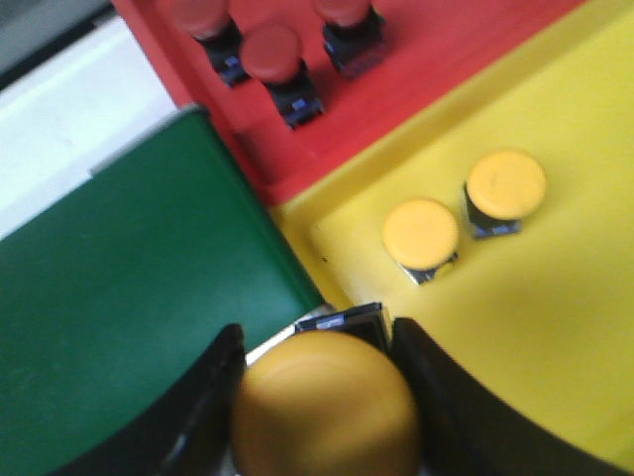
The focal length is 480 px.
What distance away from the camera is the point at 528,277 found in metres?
0.30

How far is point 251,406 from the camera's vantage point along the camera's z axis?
0.09m

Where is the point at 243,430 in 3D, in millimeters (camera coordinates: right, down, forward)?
(-14, 36, 88)

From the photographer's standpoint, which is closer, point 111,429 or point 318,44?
point 111,429

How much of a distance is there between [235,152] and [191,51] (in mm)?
104

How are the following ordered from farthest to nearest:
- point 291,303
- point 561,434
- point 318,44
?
point 318,44, point 561,434, point 291,303

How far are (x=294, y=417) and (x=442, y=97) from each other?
27.1cm

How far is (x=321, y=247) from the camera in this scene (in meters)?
0.33

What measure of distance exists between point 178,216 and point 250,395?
210 millimetres

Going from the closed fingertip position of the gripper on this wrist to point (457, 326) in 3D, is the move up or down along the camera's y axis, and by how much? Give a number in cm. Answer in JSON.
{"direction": "down", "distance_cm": 3.0}

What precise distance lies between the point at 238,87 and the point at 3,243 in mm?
190

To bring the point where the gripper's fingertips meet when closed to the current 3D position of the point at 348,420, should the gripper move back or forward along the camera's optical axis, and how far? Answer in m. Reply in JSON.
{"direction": "back", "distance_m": 0.032}

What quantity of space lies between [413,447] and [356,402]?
1.3 centimetres

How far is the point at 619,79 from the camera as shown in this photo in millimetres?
322

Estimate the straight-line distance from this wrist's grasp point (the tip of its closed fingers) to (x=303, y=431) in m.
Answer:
0.03

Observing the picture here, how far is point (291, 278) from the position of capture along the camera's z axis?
0.865 ft

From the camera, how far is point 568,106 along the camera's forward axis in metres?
0.32

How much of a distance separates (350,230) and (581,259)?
5.67 inches

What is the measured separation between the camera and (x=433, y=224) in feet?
0.82

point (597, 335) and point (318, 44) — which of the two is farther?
point (318, 44)

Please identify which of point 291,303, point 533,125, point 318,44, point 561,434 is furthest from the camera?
point 318,44

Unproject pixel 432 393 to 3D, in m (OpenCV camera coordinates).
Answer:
(0.019, 0.028, 0.082)

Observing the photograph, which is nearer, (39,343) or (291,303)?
(291,303)

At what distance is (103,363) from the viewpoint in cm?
27.2

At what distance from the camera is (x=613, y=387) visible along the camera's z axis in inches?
11.00

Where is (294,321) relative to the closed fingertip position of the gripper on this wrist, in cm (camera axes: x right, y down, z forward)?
(-1.4, 1.8, 13.7)

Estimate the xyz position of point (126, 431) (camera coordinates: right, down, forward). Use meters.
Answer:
(-0.029, 0.030, 0.073)
